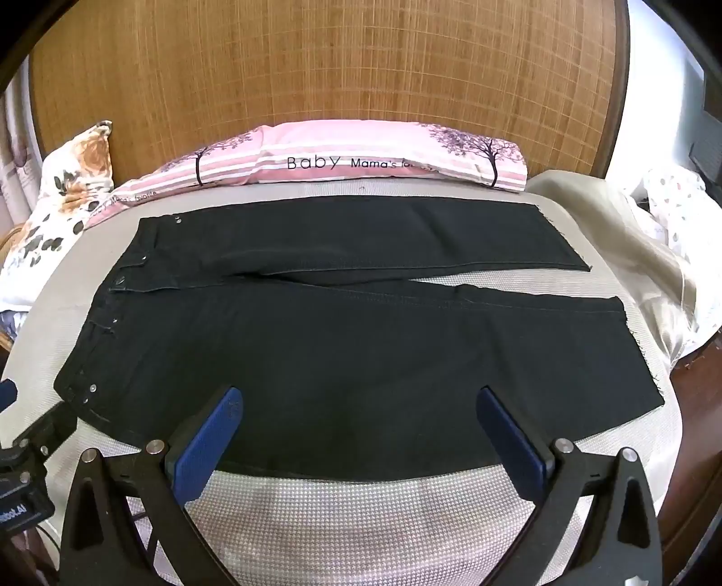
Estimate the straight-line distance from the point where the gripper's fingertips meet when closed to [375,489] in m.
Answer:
0.11

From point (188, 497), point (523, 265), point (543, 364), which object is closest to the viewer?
point (188, 497)

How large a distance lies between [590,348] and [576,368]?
47 mm

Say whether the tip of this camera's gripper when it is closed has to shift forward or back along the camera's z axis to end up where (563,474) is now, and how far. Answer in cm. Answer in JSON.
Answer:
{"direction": "back", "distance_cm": 7.9}

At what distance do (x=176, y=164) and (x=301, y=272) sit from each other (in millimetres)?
436

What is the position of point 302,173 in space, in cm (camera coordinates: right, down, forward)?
(-10.2, -23.8, 45.6)

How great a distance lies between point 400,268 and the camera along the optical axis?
1.050ft

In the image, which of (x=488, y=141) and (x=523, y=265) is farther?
(x=488, y=141)

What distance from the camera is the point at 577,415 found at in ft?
0.65

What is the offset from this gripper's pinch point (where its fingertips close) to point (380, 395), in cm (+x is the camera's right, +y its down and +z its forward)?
(1.6, 3.8, 9.2)

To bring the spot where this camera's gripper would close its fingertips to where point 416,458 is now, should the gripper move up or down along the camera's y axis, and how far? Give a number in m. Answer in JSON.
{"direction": "down", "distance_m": 0.079}

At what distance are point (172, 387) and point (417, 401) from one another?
0.22 metres

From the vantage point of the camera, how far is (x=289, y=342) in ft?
0.83

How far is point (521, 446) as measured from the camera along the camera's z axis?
2.71 inches

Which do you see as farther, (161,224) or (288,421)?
(161,224)

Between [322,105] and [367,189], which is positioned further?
[322,105]

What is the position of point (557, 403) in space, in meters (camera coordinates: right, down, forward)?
(0.195, 0.096, 0.209)

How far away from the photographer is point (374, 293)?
0.29m

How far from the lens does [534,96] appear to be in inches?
16.73

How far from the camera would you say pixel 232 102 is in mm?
480

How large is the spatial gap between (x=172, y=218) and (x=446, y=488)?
0.54 metres

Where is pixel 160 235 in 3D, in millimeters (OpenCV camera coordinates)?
(-320, -113, 357)

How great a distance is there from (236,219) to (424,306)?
0.31 meters

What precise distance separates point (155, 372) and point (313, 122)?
490 millimetres

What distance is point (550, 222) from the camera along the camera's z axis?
17.25 inches

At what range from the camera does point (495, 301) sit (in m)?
0.29

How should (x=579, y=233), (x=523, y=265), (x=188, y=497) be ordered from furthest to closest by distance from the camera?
1. (x=579, y=233)
2. (x=523, y=265)
3. (x=188, y=497)
